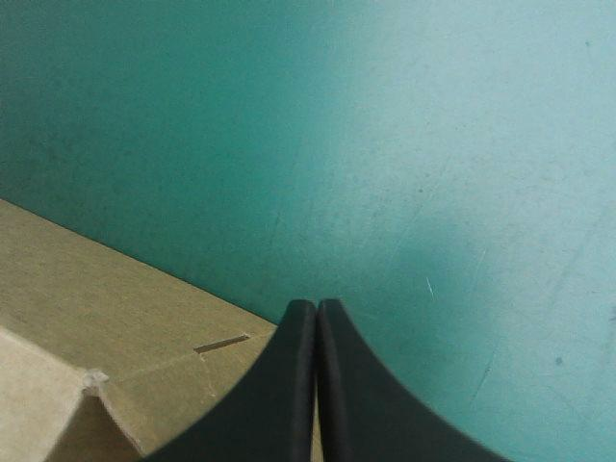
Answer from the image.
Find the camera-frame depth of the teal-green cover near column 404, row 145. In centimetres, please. 27.9 centimetres
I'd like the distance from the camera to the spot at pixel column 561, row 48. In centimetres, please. 26.1 centimetres
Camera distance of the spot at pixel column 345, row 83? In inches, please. 11.4 inches
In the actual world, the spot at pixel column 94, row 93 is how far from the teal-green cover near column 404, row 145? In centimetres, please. 21.3 centimetres
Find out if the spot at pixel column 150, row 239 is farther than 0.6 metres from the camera Nope
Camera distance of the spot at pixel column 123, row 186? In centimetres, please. 32.2 centimetres
